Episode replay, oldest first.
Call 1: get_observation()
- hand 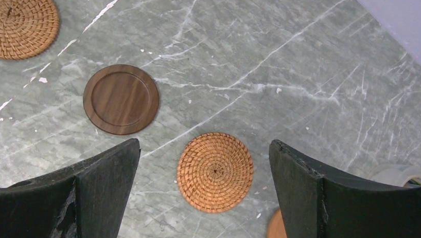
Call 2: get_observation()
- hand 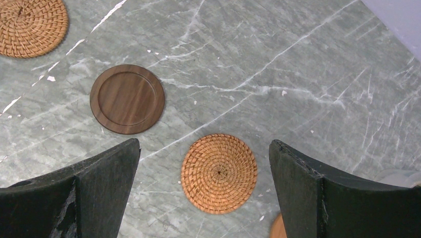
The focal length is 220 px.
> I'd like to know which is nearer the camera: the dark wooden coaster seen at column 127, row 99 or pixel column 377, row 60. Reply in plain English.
Between pixel column 377, row 60 and the dark wooden coaster seen at column 127, row 99, the nearer to the camera turns out to be the dark wooden coaster seen at column 127, row 99.
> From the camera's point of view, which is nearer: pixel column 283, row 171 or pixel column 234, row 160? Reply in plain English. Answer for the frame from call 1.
Looking at pixel column 283, row 171 and pixel column 234, row 160, the camera sits closer to pixel column 283, row 171.
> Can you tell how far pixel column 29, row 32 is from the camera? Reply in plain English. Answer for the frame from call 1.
From where the picture was taken, pixel column 29, row 32 is about 26.1 centimeters away.
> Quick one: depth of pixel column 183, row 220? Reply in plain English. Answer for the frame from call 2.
The depth of pixel column 183, row 220 is 28.9 centimeters.
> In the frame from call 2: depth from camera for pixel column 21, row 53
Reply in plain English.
Pixel column 21, row 53 sits 25.8 centimeters from the camera.
